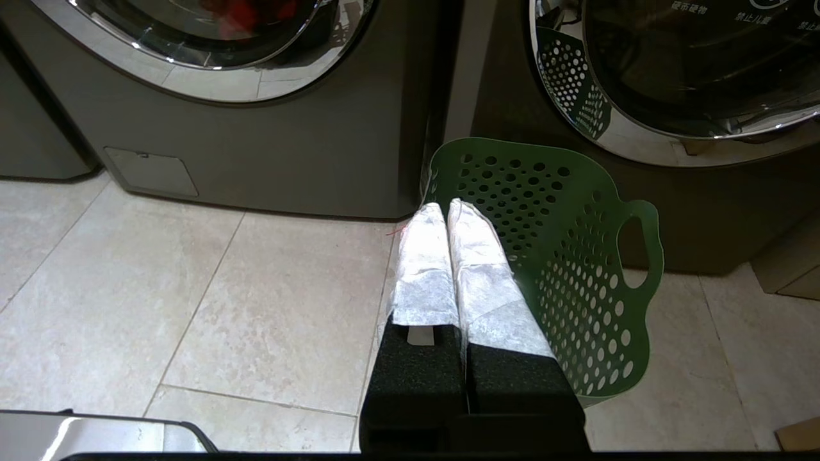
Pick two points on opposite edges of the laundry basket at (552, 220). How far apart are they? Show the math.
Actual span ~ 36.0 cm
Opposite edges: (490, 140), (648, 344)
Apparent span = sqrt((648 - 490)**2 + (344 - 140)**2) = 258 px
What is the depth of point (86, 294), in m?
0.790
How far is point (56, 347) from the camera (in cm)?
72.5
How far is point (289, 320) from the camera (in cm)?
79.1
